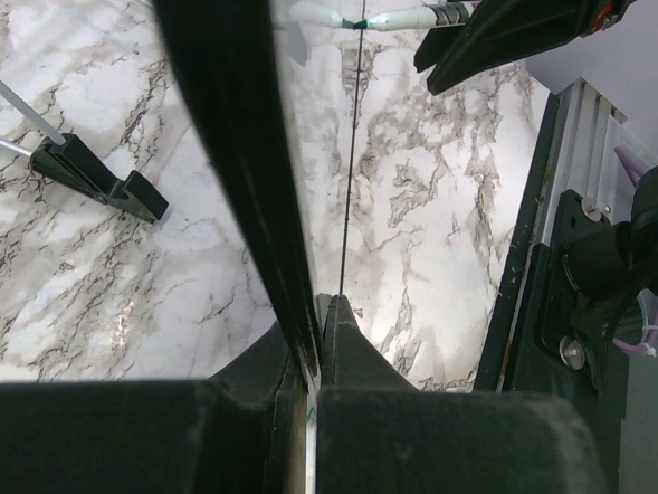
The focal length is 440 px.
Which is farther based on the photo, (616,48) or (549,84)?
(549,84)

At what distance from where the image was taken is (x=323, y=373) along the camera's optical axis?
0.271 feet

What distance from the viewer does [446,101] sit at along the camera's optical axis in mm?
448

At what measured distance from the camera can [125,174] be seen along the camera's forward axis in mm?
278

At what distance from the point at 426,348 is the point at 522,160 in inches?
10.25

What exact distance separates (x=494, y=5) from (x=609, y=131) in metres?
0.472

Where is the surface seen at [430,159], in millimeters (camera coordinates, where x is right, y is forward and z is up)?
(94, 404, 81)

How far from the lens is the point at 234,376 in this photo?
0.259 feet

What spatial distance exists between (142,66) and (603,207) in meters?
0.494

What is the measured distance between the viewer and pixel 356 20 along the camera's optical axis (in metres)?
0.427

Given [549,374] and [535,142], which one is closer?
[549,374]

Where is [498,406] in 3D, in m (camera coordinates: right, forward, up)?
(0.012, 0.031, -0.012)

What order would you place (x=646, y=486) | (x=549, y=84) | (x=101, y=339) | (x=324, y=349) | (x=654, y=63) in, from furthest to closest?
1. (x=549, y=84)
2. (x=654, y=63)
3. (x=646, y=486)
4. (x=101, y=339)
5. (x=324, y=349)

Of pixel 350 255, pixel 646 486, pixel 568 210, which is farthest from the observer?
pixel 568 210

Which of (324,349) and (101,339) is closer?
(324,349)

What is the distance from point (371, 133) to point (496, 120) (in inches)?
6.96

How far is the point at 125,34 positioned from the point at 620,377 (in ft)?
1.673

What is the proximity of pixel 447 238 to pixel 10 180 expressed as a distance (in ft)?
1.021

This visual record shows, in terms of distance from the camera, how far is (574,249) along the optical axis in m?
0.411

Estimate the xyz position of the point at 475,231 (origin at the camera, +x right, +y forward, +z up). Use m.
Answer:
(0.133, 0.394, 0.014)

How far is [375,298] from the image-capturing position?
0.322m

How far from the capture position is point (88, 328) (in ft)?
0.779

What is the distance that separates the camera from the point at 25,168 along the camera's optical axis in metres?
0.255
